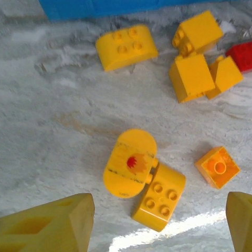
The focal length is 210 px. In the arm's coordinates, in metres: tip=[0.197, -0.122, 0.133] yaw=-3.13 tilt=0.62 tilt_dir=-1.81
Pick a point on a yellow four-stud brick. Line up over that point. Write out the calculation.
Yellow four-stud brick: at (159, 195)
Where the gripper would land: (141, 180)
Error right in the picture ≈ 0.019 m
Error up in the picture ≈ -0.016 m
Picture right, in the arm's axes = (cos(yaw), sin(yaw)) = (cos(-3.13), sin(-3.13)) = (-1.000, -0.012)
Picture up, in the arm's axes = (-sin(yaw), cos(yaw)) = (0.012, -1.000)
Move = error right × picture right + error up × picture up = 0.019 × (-1.000, -0.012) + (-0.016) × (0.012, -1.000) = (-0.019, 0.016) m
Target = tip + move = (0.197, -0.122) + (-0.019, 0.016) = (0.178, -0.106) m
Distance to move = √((-0.019)² + 0.016²) = 0.025 m
Lined up before moving (within 0.02 m)? 0.025 ≥ 0.02, so no
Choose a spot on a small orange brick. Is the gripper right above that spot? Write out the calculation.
Small orange brick: at (217, 167)
Where the gripper would land: (141, 180)
Error right in the picture ≈ 0.081 m
Error up in the picture ≈ 0.010 m
Picture right, in the arm's axes = (cos(yaw), sin(yaw)) = (cos(-3.13), sin(-3.13)) = (-1.000, -0.012)
Picture up, in the arm's axes = (-sin(yaw), cos(yaw)) = (0.012, -1.000)
Move = error right × picture right + error up × picture up = 0.081 × (-1.000, -0.012) + 0.010 × (0.012, -1.000) = (-0.081, -0.011) m
Target = tip + move = (0.197, -0.122) + (-0.081, -0.011) = (0.116, -0.133) m
Distance to move = √((-0.081)² + (-0.011)²) = 0.082 m
Lined up (within 0.02 m)? 0.082 ≥ 0.02, so no
